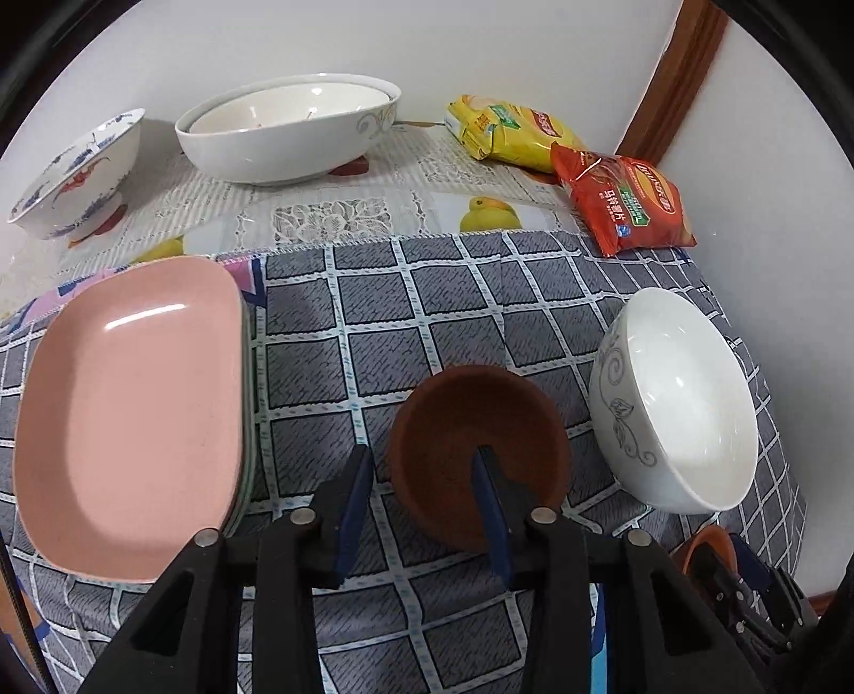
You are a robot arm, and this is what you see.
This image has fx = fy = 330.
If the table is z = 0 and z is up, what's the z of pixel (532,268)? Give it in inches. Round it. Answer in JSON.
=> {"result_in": 0}
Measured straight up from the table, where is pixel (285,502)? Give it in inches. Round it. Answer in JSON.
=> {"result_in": 0}
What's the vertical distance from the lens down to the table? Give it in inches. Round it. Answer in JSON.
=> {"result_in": 5}
